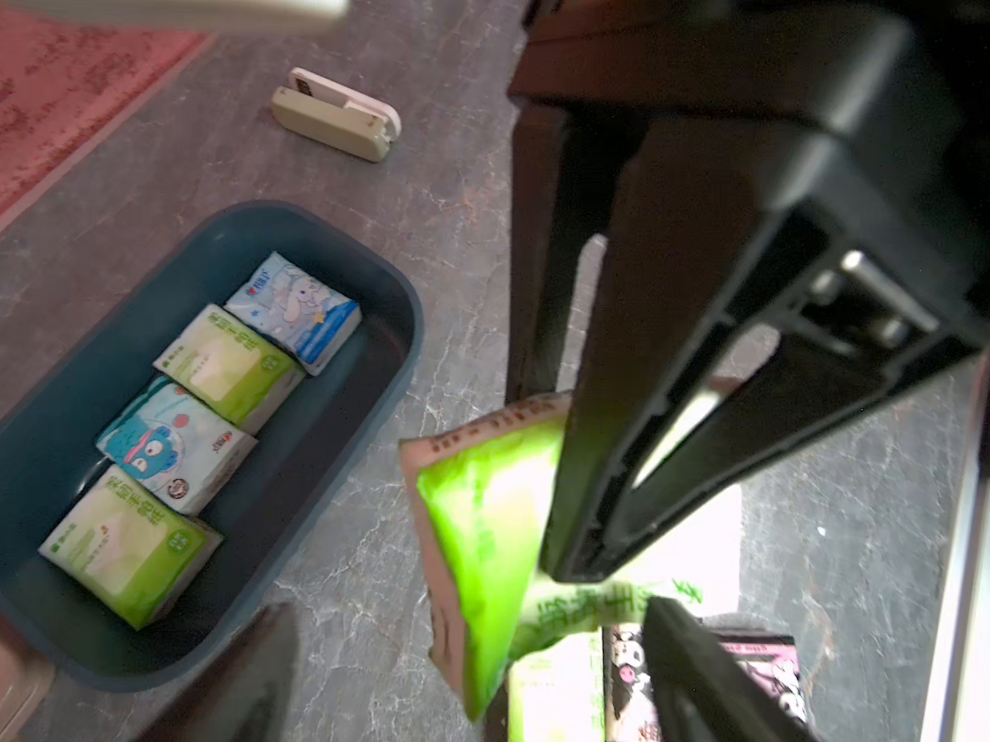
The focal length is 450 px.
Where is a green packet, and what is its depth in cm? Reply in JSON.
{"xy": [125, 545], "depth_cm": 25.0}
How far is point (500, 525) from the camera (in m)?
0.08
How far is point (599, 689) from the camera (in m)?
0.24
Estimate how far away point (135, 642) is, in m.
0.23
